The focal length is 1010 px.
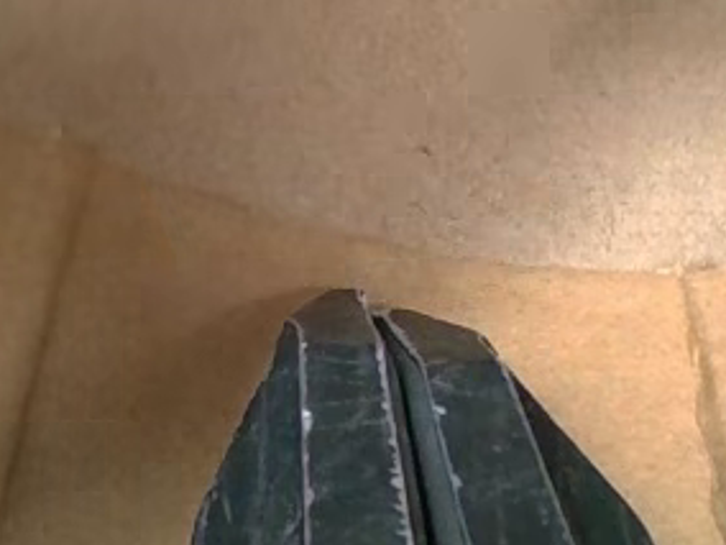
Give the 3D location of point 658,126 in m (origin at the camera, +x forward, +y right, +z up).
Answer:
(0.122, 0.035, 0.018)

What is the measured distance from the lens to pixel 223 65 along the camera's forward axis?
0.118m

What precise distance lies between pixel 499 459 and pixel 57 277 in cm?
5.6

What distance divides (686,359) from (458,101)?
0.039 m

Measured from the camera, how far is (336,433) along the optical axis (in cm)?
7.1

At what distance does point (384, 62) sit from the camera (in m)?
0.121

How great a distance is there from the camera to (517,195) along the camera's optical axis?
0.119 m

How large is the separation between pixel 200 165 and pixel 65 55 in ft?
0.068

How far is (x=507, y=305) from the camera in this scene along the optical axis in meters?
0.114

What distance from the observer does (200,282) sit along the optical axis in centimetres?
10.9

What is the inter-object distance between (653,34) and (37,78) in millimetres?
75

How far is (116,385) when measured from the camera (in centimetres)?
10.1

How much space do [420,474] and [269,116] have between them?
0.192ft

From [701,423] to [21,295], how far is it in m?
0.072

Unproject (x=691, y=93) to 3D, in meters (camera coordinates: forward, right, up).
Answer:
(0.123, 0.040, 0.022)

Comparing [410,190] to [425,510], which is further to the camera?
[410,190]

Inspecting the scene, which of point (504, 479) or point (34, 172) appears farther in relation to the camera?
point (34, 172)

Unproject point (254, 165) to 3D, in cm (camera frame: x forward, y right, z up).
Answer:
(11.7, -1.3, 1.3)

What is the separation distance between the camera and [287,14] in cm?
12.1

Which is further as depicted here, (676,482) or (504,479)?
(676,482)

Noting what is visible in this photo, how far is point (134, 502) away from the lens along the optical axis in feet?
0.315
